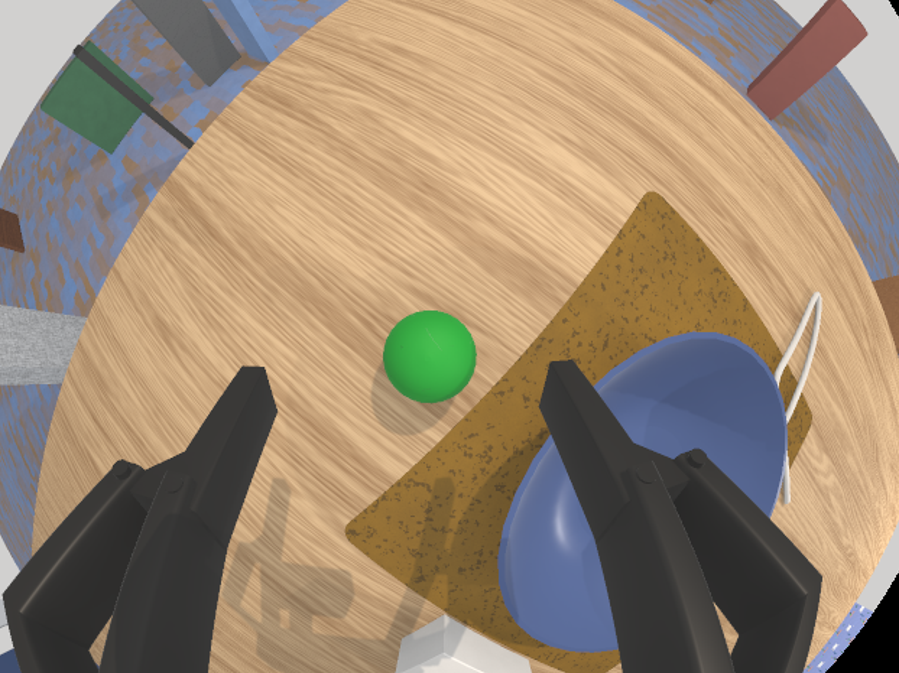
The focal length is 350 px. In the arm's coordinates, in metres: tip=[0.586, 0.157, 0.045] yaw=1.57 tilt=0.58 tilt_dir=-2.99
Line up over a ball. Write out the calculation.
Ball: pixel (429, 357)
Going straight down, the gripper lands at: (419, 377)
Error right in the image ≈ 0.005 m
Error up in the image ≈ 0.009 m
Image right, in the arm's axes = (cos(yaw), sin(yaw)) = (cos(1.57), sin(1.57)) = (0.001, 1.000)
Image up, in the arm's axes = (-sin(yaw), cos(yaw)) = (-1.000, 0.001)
Move = error right * image right + error up * image up = 0.005 * (0.001, 1.000) + 0.009 * (-1.000, 0.001) = (-0.009, 0.005) m
New position = tip + move = (0.586, 0.157) + (-0.009, 0.005) = (0.577, 0.162) m
Distance to move = sqrt((-0.009)^2 + 0.005^2) = 0.010 m
Lined up before the move (within 0.02 m)? 0.010 < 0.02, so yes
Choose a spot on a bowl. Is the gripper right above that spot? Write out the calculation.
Bowl: pixel (661, 416)
Going straight down, the gripper lands at: (419, 377)
Error right in the image ≈ 0.137 m
Error up in the image ≈ -0.036 m
Image right, in the arm's axes = (cos(yaw), sin(yaw)) = (cos(1.57), sin(1.57)) = (0.001, 1.000)
Image up, in the arm's axes = (-sin(yaw), cos(yaw)) = (-1.000, 0.001)
Move = error right * image right + error up * image up = 0.137 * (0.001, 1.000) + (-0.036) * (-1.000, 0.001) = (0.036, 0.137) m
New position = tip + move = (0.586, 0.157) + (0.036, 0.137) = (0.622, 0.294) m
Distance to move = sqrt(0.036^2 + 0.137^2) = 0.142 m
Lined up (within 0.02 m)? 0.142 >= 0.02, so no
